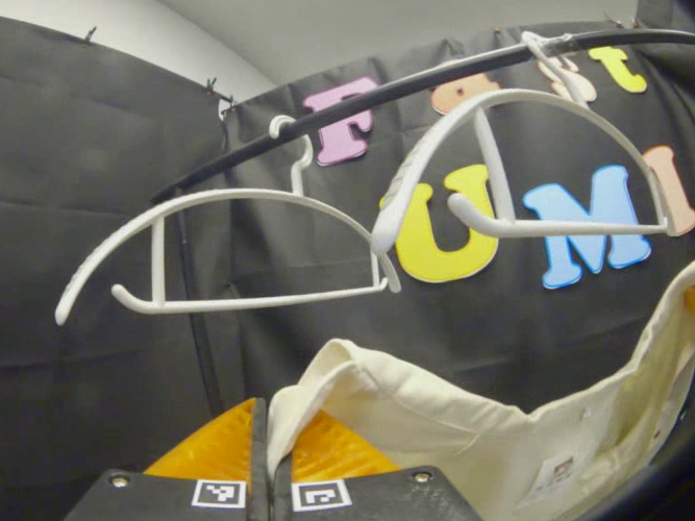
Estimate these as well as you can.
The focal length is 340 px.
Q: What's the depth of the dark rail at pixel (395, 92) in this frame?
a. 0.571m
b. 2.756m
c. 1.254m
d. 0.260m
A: d. 0.260m
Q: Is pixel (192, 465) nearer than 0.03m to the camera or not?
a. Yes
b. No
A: b. No
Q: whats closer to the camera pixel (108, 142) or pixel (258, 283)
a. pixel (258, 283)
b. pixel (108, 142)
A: b. pixel (108, 142)
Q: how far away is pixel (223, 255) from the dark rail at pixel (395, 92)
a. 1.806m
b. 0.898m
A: b. 0.898m
